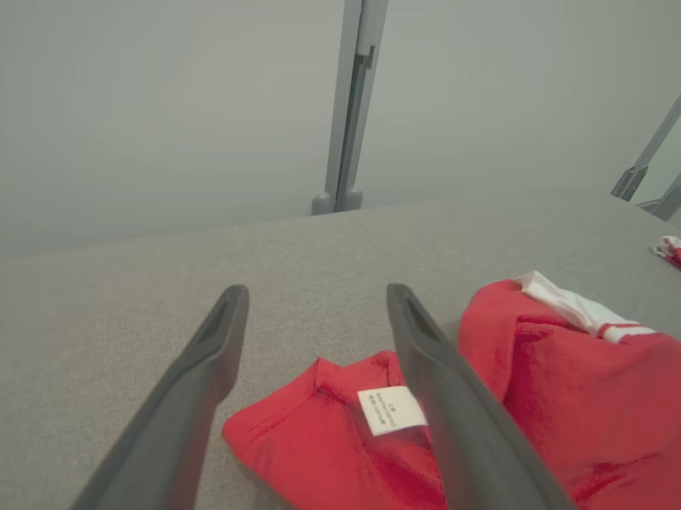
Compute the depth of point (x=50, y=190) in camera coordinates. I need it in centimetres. 49.6
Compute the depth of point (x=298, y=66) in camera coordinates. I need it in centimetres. 55.2
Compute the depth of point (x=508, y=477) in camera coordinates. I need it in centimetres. 5.2
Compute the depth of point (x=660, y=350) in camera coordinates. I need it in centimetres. 17.8
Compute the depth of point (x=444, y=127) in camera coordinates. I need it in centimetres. 74.1
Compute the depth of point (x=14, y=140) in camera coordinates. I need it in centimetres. 44.2
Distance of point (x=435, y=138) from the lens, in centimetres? 74.9
